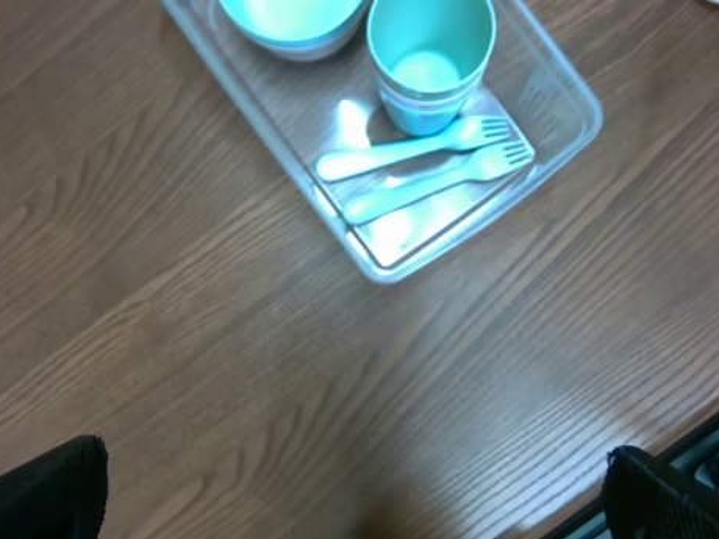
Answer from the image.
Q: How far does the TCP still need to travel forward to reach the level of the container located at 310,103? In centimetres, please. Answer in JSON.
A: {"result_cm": 38.0}
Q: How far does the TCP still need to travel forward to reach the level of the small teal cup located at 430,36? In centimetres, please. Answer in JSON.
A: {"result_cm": 32.8}
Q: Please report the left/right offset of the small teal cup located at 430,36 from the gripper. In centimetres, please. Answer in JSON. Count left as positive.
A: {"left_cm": -5.1}
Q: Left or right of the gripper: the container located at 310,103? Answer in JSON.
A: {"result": "left"}
